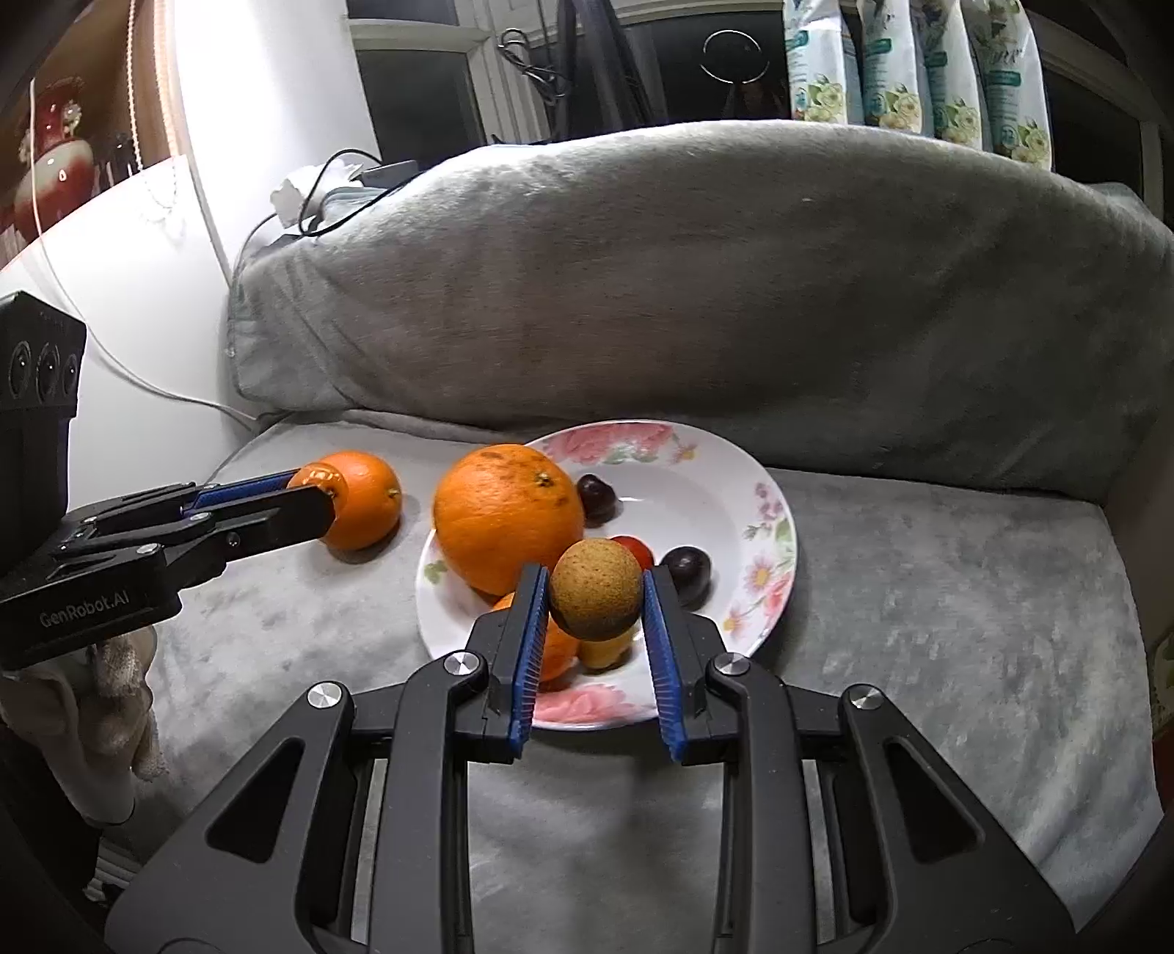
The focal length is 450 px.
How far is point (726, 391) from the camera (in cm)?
24.1
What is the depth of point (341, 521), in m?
0.240
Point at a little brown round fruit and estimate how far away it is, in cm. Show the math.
Location: (596, 588)
Opposite edges: (596, 538), (596, 641)
Size in the image = 641 - 538 = 103 px
Actual size ≈ 2.7 cm
Distance = focal length × actual size / size in the image = 450 × 2.7 / 103 = 11.8 cm
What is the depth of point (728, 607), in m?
0.173
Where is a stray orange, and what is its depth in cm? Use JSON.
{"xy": [365, 492], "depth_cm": 24.6}
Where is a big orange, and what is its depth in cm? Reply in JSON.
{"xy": [507, 508], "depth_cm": 18.5}
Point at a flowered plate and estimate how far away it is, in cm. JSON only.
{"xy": [690, 488], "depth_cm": 23.5}
